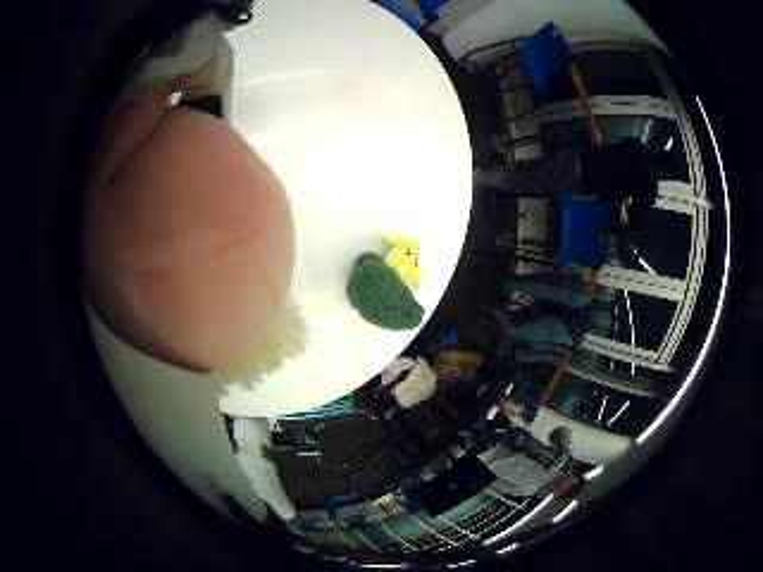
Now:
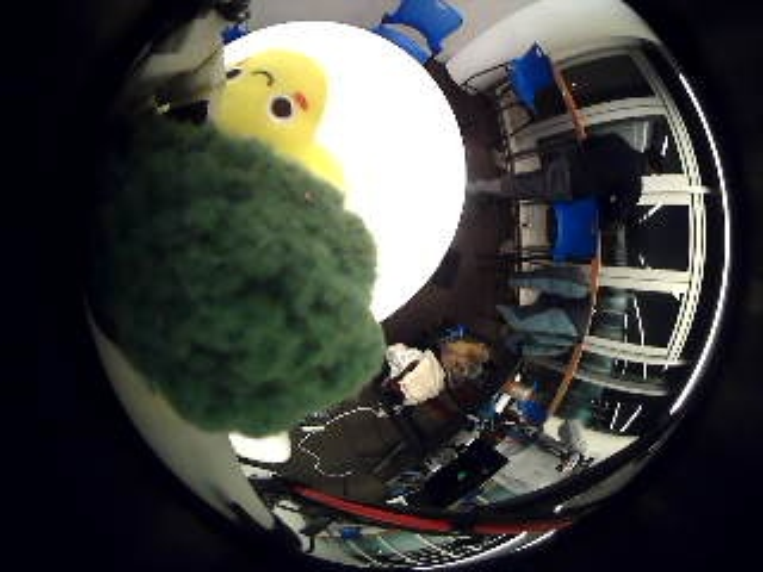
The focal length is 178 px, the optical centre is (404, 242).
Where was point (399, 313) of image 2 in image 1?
hidden
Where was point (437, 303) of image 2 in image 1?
hidden
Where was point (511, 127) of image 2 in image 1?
[513, 111]
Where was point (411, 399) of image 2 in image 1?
[403, 403]
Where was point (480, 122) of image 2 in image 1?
[480, 104]
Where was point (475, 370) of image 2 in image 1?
[469, 372]
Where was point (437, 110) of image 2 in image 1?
[435, 92]
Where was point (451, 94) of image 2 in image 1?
[451, 72]
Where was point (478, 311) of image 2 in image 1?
[471, 308]
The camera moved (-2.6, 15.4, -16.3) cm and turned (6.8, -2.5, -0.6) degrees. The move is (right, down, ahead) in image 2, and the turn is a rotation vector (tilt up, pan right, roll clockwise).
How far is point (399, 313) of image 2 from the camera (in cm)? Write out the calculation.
In image 1: hidden, so can't triangulate
Depth by eye ≈ 131.0 cm
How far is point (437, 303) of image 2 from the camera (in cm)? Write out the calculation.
In image 1: hidden, so can't triangulate
Depth by eye ≈ 149.4 cm
